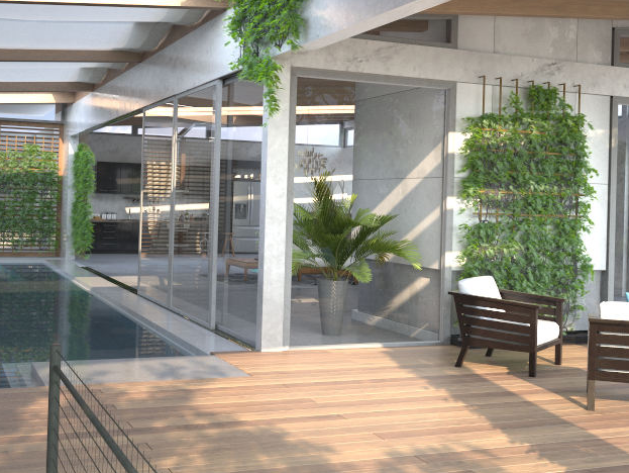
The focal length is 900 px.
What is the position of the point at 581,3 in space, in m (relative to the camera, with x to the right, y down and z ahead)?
(2.68, -2.34, 8.96)

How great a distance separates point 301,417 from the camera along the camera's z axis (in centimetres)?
581

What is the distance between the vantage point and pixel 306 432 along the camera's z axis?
546 centimetres

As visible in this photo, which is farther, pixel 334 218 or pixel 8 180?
pixel 8 180

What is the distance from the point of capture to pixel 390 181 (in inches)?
347

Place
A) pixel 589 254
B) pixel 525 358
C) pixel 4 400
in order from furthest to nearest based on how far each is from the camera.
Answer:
1. pixel 589 254
2. pixel 525 358
3. pixel 4 400

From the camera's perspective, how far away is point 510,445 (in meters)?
5.33

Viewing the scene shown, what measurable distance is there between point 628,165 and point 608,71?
107cm

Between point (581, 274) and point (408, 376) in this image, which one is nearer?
point (408, 376)

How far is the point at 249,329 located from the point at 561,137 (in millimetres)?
3751

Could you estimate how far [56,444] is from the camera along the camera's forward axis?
2.81 meters

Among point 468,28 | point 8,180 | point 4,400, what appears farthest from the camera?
point 8,180

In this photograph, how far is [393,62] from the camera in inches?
342

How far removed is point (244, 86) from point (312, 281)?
2.17 m

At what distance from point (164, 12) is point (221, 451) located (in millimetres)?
6379

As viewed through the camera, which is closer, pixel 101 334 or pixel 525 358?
pixel 525 358

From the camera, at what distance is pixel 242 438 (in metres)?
5.27

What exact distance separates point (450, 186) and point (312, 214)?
153 centimetres

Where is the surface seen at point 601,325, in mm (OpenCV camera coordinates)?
(1974, 613, 6253)

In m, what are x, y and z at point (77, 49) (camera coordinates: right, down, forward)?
(-3.42, -2.70, 12.73)

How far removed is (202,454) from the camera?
4914 millimetres

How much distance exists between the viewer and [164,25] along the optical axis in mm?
11479

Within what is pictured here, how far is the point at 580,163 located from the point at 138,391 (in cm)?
539
